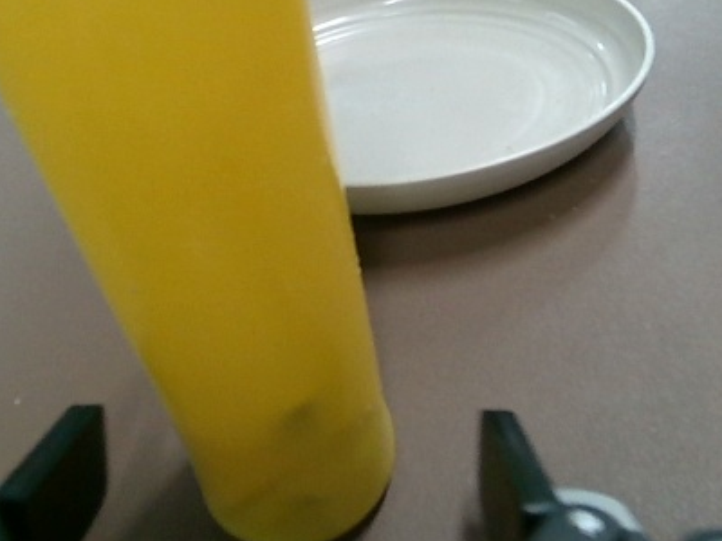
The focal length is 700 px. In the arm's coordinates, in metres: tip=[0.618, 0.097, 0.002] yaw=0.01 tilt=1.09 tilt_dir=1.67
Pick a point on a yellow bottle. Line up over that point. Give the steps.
Yellow bottle: at (168, 127)
Going straight down, the gripper lands at: (304, 449)
Error right in the image ≈ 0.004 m
Error up in the image ≈ -0.023 m, ignoring height (the point only appears above the landing spot because of the viewpoint)
Image right, in the arm's axes = (cos(yaw), sin(yaw)) = (cos(0.01), sin(0.01)) = (1.000, 0.010)
Image up, in the arm's axes = (-sin(yaw), cos(yaw)) = (-0.010, 1.000)
Move = error right × image right + error up × image up = 0.004 × (1.000, 0.010) + (-0.023) × (-0.010, 1.000) = (0.004, -0.023) m
New position = tip + move = (0.618, 0.097) + (0.004, -0.023) = (0.622, 0.074) m
Length of the move = √(0.004² + (-0.023)²) = 0.023 m
Lined up before the move (within 0.02 m)? 0.023 ≥ 0.02, so no
